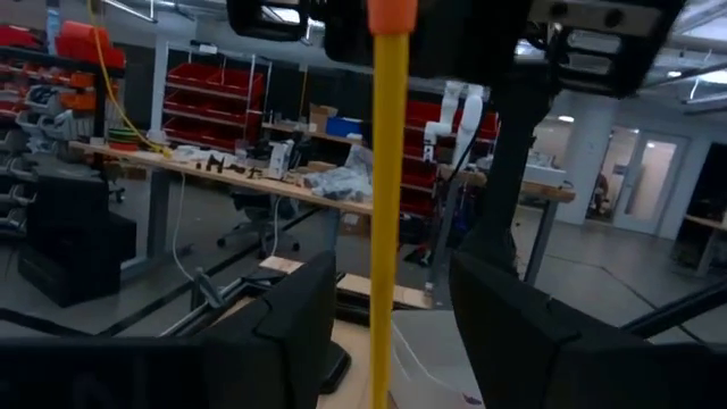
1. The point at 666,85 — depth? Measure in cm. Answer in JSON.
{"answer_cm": 460.3}
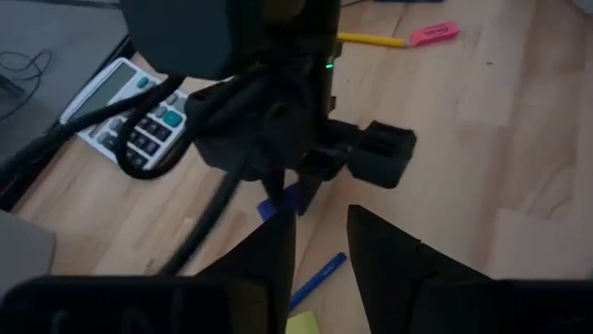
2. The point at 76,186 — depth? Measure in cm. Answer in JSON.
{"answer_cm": 37.7}
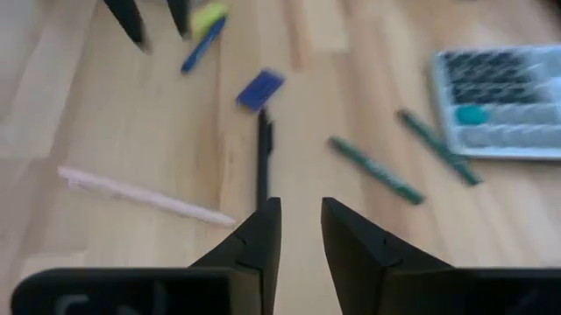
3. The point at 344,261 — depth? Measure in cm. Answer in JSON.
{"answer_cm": 8.2}
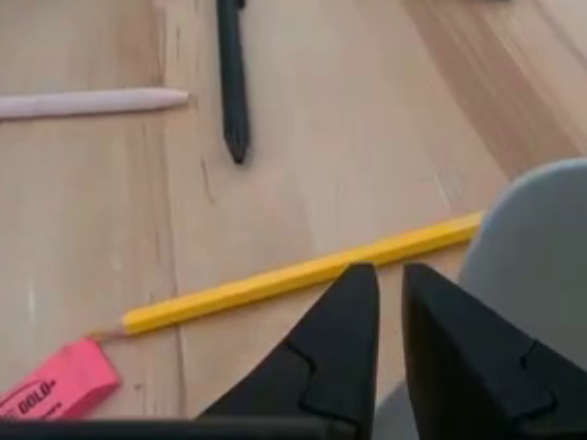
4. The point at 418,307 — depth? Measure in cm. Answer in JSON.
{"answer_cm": 9.4}
